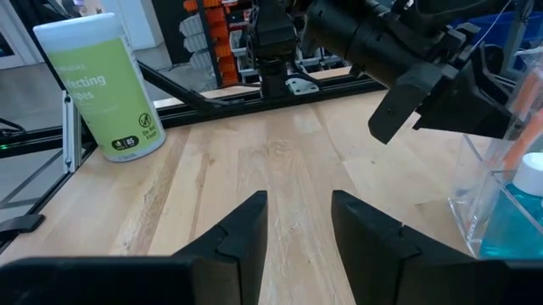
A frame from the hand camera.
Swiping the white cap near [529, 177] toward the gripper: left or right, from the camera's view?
Left
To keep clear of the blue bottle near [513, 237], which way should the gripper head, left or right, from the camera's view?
Left
